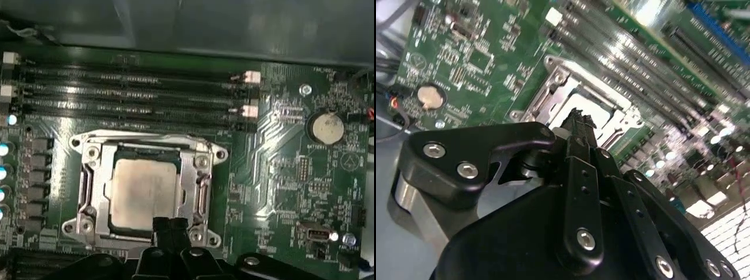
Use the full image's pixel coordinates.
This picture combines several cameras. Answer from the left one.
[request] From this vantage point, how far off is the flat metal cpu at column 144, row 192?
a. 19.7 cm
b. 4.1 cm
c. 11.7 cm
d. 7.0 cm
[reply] a. 19.7 cm
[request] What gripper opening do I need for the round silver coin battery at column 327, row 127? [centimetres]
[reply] 2.1 cm
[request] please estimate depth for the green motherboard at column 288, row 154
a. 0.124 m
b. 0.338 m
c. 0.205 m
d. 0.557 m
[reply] c. 0.205 m
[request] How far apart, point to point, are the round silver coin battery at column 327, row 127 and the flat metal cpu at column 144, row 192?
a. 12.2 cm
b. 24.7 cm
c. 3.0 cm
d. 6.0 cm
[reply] a. 12.2 cm
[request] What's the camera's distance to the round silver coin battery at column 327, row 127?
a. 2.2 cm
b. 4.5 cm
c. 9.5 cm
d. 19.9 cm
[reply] d. 19.9 cm
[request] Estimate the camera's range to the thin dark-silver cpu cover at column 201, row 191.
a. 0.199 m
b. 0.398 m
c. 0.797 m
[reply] a. 0.199 m
